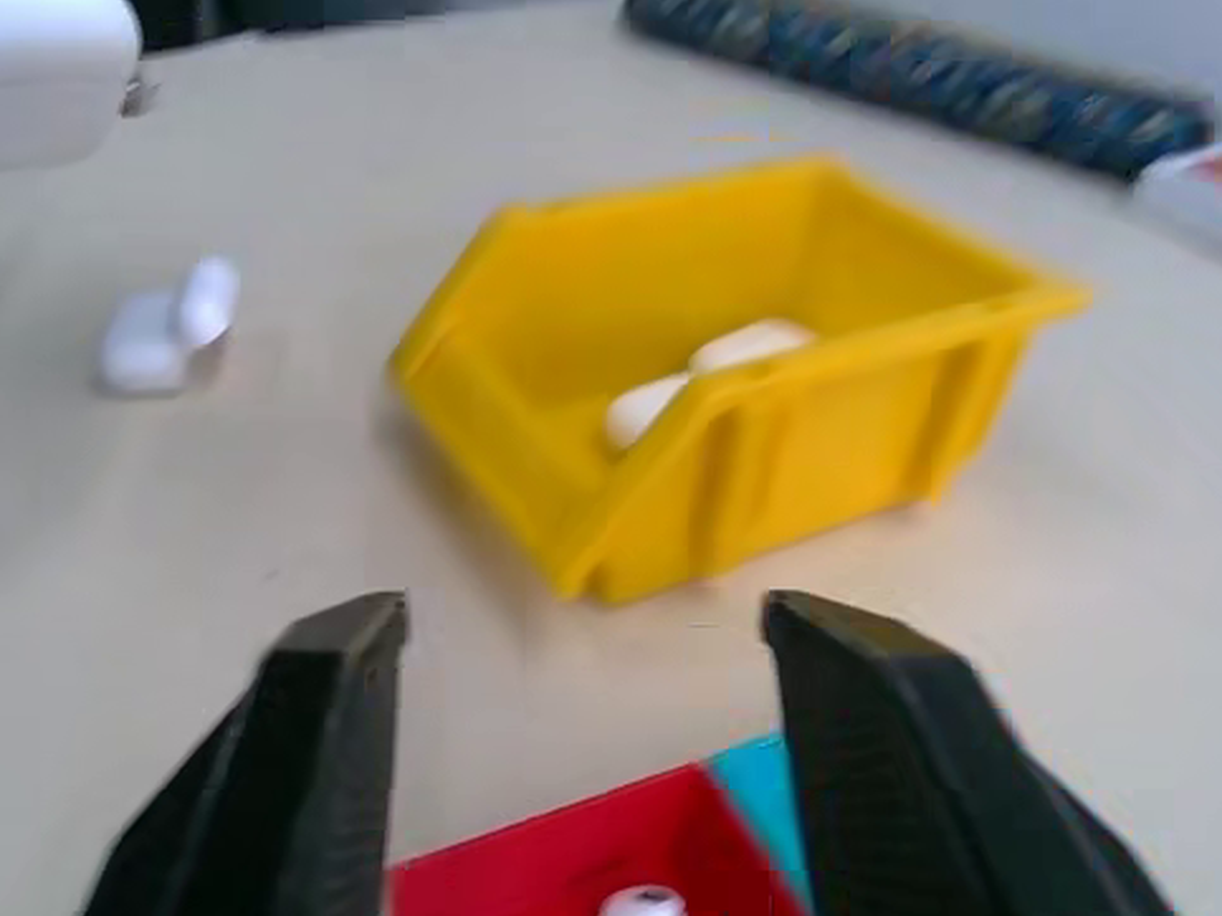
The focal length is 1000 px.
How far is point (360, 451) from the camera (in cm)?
35.9
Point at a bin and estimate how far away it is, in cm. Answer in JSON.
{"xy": [798, 256], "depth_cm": 38.5}
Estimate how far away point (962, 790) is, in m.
0.064
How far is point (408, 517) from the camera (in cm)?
33.2
